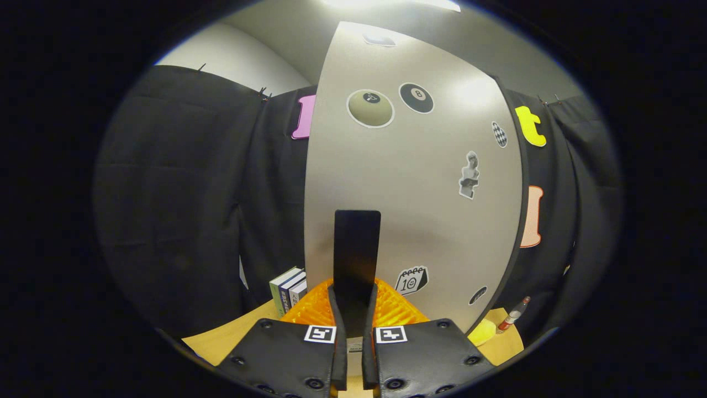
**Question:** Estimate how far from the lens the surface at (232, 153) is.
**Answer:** 666 millimetres

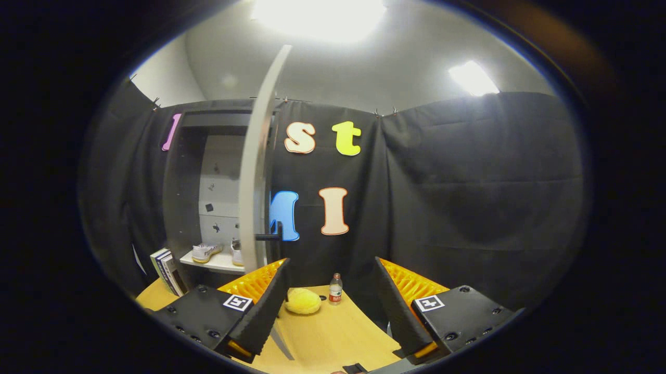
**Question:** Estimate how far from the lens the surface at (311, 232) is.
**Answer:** 833 millimetres

